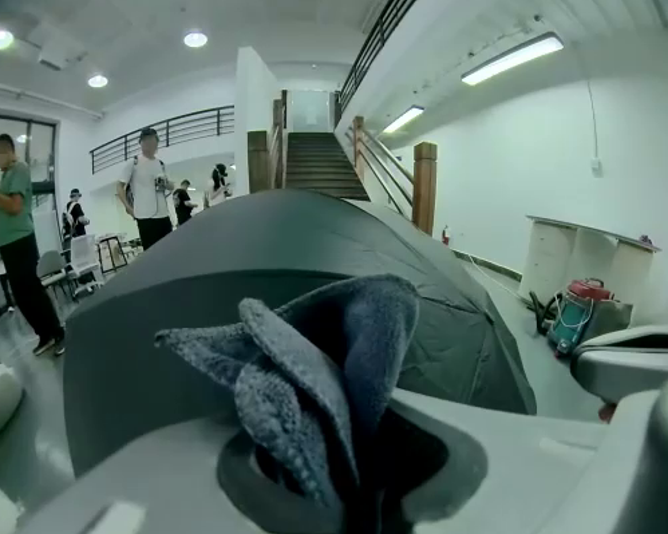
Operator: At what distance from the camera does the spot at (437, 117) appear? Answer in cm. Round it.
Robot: Maybe 276 cm.
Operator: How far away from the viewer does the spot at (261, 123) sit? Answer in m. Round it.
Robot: I'd say 1.79 m.
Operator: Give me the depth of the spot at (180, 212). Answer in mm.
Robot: Depth: 3533 mm.
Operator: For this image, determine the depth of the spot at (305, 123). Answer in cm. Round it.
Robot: That's 580 cm.
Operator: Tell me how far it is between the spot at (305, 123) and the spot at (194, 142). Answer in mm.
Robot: 3297 mm
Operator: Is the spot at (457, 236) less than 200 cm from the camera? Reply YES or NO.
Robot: NO
